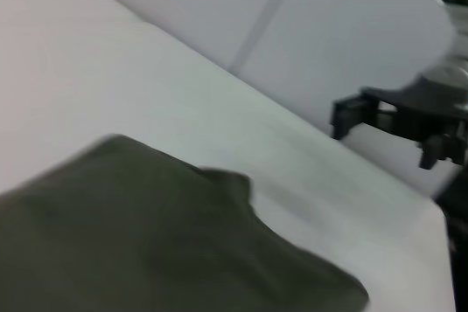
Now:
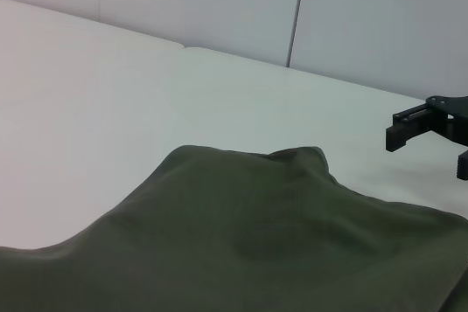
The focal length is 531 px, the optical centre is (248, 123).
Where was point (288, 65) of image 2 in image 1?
[235, 73]
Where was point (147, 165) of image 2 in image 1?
[71, 139]
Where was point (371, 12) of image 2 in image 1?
[328, 50]
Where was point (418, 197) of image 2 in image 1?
[321, 245]
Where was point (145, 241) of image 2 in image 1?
[53, 227]
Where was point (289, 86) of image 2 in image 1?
[230, 95]
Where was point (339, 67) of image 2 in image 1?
[282, 91]
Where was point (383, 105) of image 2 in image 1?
[312, 141]
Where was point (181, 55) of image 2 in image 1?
[134, 28]
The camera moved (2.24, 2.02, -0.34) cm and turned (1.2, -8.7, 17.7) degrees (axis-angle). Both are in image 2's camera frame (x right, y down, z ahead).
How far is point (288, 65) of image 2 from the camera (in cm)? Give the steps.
Same point in image 1: (235, 73)
Lens distortion: small
With the camera's turn undone = (235, 73) rotated by (-1.2, 8.7, -17.7) degrees = (302, 78)
Parallax in x = 302 - 288 = 14 px
Pixels from centre = 302 - 248 = 54 px
Depth = (focal length * move right - pixels from centre * move ahead) / parallax = (531 * 2.24 - 54 * (-0.34)) / 14 = (1189.44 - (-18.36)) / 14 = 1207.8 / 14 = 86.3 cm
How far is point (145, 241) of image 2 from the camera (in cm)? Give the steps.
Same point in image 1: (53, 227)
Lens distortion: small
With the camera's turn undone = (53, 227) rotated by (-1.2, 8.7, -17.7) degrees = (179, 275)
Parallax in x = 179 - 145 = 34 px
Pixels from centre = 179 - 248 = -69 px
Depth = (focal length * move right - pixels from centre * move ahead) / parallax = (531 * 2.24 - (-69) * (-0.34)) / 34 = (1189.44 - 23.46) / 34 = 1165.98 / 34 = 34.3 cm
